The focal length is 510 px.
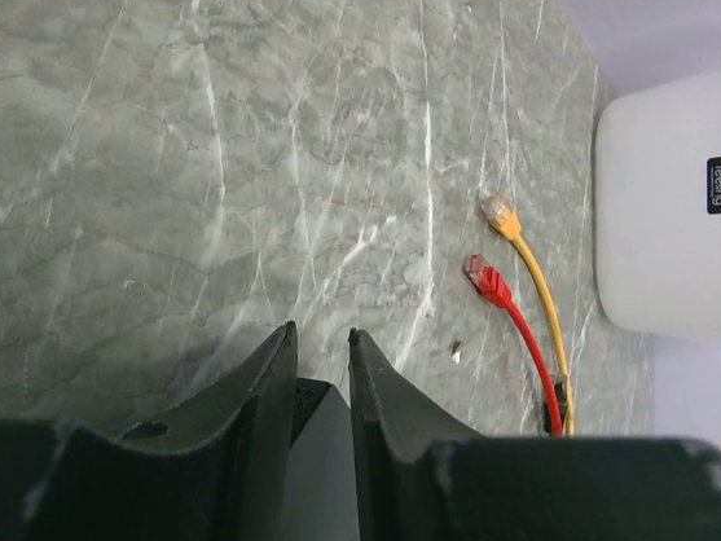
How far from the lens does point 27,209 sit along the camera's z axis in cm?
11.0

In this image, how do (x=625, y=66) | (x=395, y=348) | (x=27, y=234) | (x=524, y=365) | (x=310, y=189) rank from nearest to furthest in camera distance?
1. (x=27, y=234)
2. (x=310, y=189)
3. (x=395, y=348)
4. (x=524, y=365)
5. (x=625, y=66)

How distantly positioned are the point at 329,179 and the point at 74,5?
0.314 ft

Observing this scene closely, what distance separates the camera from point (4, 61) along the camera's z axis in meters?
0.11

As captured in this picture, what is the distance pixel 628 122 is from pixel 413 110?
0.32 m

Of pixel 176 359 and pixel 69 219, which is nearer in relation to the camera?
pixel 69 219

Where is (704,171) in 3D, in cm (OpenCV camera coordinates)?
(27.6, -8.0, 41.4)

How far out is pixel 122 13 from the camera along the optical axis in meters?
0.13

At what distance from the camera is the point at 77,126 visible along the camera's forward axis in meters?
0.12

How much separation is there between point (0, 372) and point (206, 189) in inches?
2.76

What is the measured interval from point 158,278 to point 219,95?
59mm

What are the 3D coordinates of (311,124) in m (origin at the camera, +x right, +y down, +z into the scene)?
(-0.018, -0.053, 0.183)

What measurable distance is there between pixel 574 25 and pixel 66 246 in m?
0.47

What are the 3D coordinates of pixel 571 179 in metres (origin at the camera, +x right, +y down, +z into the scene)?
(0.177, -0.077, 0.432)

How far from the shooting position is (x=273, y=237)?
167mm

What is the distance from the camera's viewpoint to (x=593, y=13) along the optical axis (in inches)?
17.60

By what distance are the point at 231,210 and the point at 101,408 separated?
0.217 feet

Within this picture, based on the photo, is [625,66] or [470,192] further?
[625,66]

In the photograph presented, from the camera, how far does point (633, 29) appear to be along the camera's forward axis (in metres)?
0.47

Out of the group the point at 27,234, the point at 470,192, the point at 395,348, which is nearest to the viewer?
the point at 27,234

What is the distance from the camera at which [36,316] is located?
0.11 metres

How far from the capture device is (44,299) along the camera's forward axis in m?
0.11

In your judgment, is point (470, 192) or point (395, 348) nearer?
point (395, 348)
